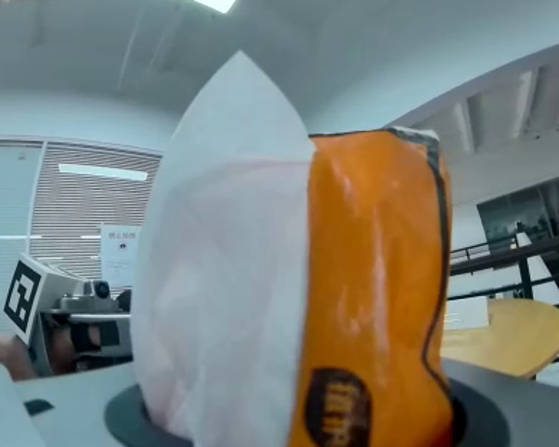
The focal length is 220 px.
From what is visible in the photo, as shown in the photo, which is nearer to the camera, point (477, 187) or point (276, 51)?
point (276, 51)

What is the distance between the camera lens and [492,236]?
13.436ft

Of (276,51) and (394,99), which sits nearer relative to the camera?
(394,99)

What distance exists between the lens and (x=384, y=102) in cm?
147.2

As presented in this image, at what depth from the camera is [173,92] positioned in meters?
2.013

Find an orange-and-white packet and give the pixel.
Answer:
[334, 312]

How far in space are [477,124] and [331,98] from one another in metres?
4.127

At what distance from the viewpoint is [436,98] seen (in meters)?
1.154

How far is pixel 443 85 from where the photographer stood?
3.636 feet

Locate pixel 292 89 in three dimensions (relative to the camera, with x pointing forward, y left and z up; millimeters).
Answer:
(2227, -122, 1486)

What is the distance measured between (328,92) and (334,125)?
0.420 metres

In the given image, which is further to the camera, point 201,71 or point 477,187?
point 477,187

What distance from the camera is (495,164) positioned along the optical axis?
3923 mm

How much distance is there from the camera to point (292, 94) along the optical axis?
223.2cm

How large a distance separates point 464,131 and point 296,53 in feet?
13.901

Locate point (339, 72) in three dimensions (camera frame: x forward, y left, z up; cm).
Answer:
(186.2, -55.8, 148.8)

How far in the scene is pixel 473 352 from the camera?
1.428 ft

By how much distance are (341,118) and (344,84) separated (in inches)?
14.93
